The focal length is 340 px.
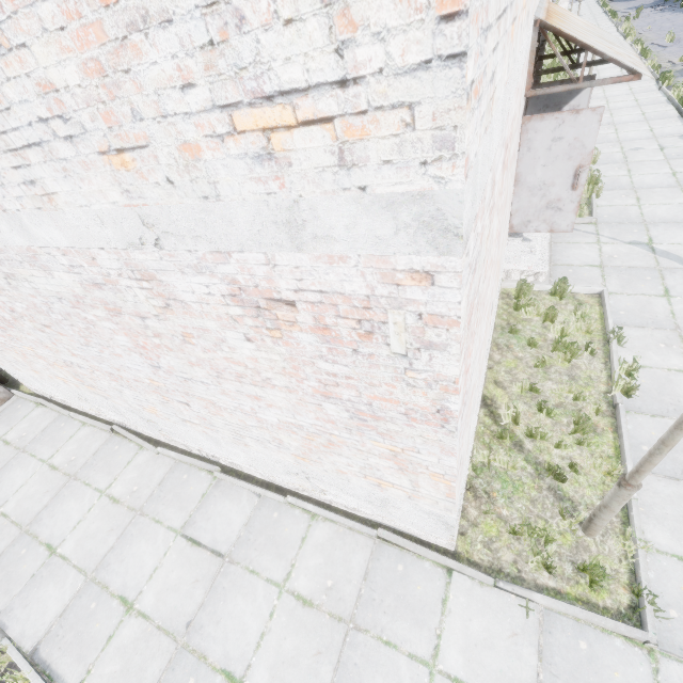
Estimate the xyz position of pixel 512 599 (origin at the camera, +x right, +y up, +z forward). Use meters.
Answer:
(1.98, -2.98, 3.95)

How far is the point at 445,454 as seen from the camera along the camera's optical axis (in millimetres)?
2789

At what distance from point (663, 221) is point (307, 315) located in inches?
418

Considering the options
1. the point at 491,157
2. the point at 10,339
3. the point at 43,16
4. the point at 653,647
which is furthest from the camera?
the point at 10,339

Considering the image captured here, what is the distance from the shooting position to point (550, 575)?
4086 millimetres

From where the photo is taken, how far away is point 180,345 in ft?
10.9

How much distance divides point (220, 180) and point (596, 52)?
629 centimetres

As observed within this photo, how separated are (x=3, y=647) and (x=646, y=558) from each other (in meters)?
8.33

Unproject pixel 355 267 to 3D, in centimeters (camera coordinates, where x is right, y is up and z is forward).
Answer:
(8, 39, 179)

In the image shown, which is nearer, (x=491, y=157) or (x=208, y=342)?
(x=491, y=157)

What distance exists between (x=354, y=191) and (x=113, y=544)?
6782 mm

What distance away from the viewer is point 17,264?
138 inches

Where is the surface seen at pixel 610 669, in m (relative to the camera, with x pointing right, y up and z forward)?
(2.73, -3.33, 3.46)

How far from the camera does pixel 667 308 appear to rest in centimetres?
651

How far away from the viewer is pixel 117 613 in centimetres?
480

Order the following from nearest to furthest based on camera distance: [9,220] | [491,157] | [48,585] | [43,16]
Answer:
1. [43,16]
2. [491,157]
3. [9,220]
4. [48,585]

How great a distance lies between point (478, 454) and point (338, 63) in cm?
538

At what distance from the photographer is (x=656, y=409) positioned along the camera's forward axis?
5215 mm

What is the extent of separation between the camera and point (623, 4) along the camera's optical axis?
34.8m

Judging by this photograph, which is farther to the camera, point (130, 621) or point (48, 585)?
point (48, 585)

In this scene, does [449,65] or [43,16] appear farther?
[43,16]

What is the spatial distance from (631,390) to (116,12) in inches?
268

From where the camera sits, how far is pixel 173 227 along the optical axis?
214 cm
